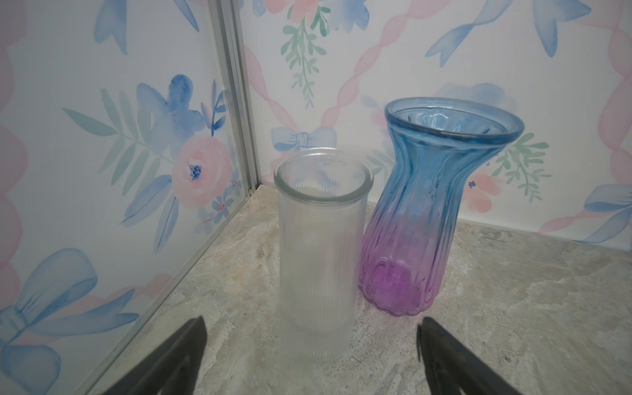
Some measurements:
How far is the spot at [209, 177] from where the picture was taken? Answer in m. 0.419 meters
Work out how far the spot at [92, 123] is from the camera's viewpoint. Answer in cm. 23.0 centimeters
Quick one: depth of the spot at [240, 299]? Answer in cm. 29.5 centimeters
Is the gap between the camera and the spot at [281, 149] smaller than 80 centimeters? yes
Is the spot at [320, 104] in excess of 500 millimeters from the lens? no
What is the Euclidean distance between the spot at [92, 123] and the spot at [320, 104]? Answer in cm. 32.0 centimeters
